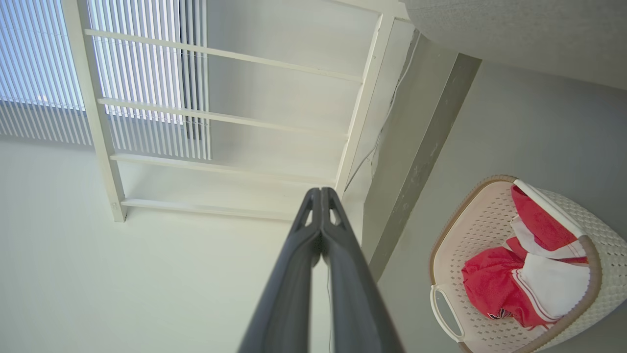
Prompt: What's the as-the-crow-flies distance from the spot at <361, 228> to the spot at <200, 126>?
(A) 0.459 m
(B) 0.813 m
(C) 0.147 m
(D) 0.260 m
Response: (B)

Prompt: What's the as-the-crow-flies distance from the spot at <94, 41> to the spot at <374, 52>?
(A) 0.547 m
(B) 0.351 m
(C) 0.225 m
(D) 0.854 m
Response: (D)

Prompt: What's the as-the-crow-flies distance from the spot at <405, 220> to the spot at <287, 188>?
(A) 0.514 m
(B) 0.788 m
Response: (A)

Prompt: Tell me the distance from the viewpoint to the spot at <234, 155>.
(A) 1.100 m
(B) 1.748 m
Response: (A)

Prompt: Compute the depth of the spot at <374, 52> in camera coordinates.
(A) 1.250 m
(B) 0.404 m
(C) 0.710 m
Response: (C)

Prompt: Compute the depth of the spot at <94, 41> in camera coordinates.
(A) 1.509 m
(B) 0.696 m
(C) 1.025 m
(D) 2.221 m
Response: (B)

Prompt: depth from camera for the spot at <200, 126>
(A) 0.630 m
(B) 0.926 m
Response: (B)

